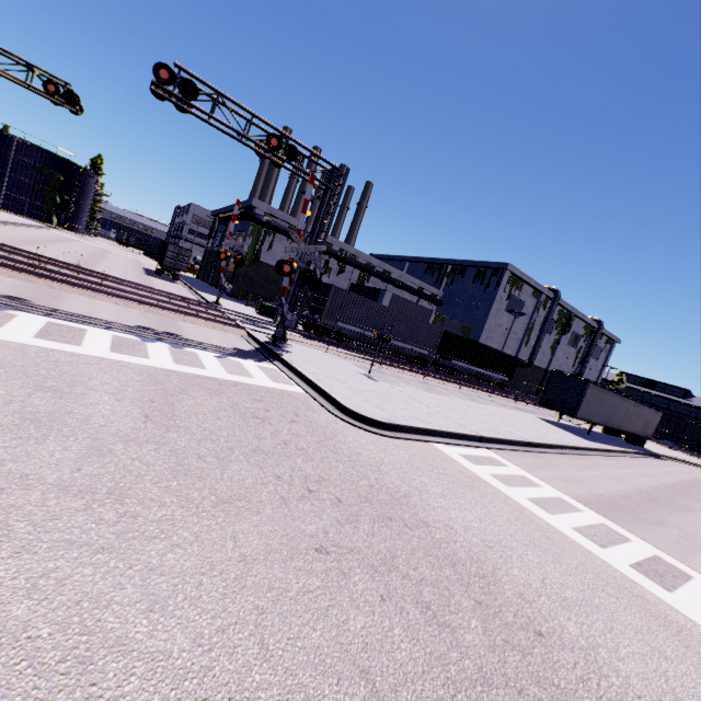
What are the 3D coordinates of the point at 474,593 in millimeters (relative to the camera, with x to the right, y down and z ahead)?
(1520, 2966, 4285)

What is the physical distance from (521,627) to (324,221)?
55.6 feet

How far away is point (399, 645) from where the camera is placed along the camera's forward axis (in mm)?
3199

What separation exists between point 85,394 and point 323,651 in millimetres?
5375

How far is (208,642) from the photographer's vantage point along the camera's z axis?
2656 millimetres

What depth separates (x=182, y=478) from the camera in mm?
4516

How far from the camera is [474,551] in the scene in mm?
5215

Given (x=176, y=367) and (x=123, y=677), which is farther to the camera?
(x=176, y=367)

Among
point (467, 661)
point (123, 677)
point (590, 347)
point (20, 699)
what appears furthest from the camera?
point (590, 347)

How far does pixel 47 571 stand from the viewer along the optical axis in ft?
9.06

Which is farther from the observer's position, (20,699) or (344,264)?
(344,264)

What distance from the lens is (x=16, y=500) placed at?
10.9 feet

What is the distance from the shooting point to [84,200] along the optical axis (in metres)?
68.9

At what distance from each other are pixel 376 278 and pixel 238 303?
2128cm

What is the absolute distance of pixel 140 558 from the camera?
3164 mm

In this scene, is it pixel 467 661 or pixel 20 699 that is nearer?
pixel 20 699

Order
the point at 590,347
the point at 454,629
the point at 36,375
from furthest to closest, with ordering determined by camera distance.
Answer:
the point at 590,347 → the point at 36,375 → the point at 454,629

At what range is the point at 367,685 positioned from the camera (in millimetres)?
2752

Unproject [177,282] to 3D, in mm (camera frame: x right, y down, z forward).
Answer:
(-18488, -7336, 37562)

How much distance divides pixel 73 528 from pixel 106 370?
4.73 metres

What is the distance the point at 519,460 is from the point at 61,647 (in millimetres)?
12220

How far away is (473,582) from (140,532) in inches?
156

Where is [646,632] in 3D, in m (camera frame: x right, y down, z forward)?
(3.98, 3.79, 4.71)
